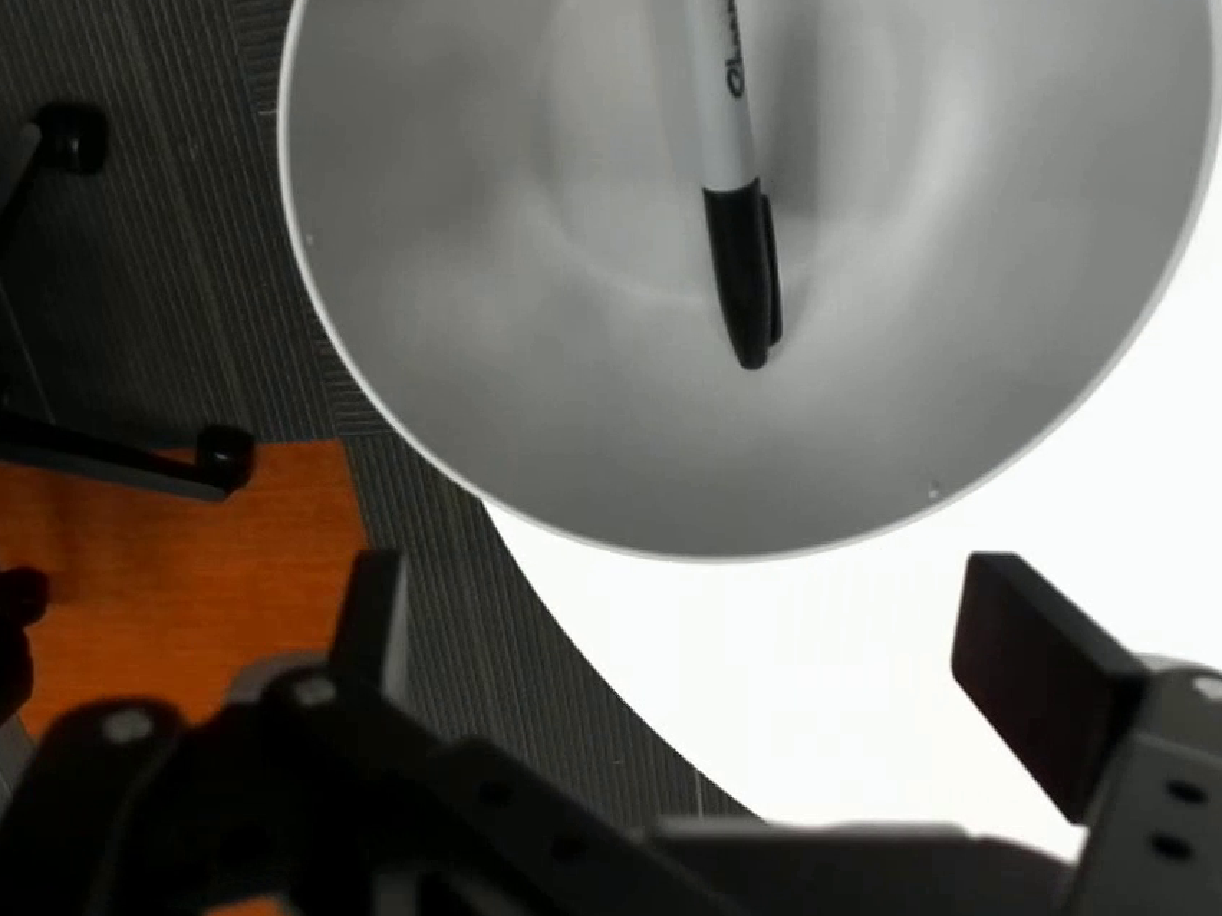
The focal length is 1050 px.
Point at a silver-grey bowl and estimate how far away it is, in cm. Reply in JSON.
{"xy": [444, 240], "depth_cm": 25.3}
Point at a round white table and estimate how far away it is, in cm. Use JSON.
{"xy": [776, 687], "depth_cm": 33.9}
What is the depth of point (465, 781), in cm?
9.3
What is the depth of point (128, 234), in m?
1.10
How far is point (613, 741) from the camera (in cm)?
131.7
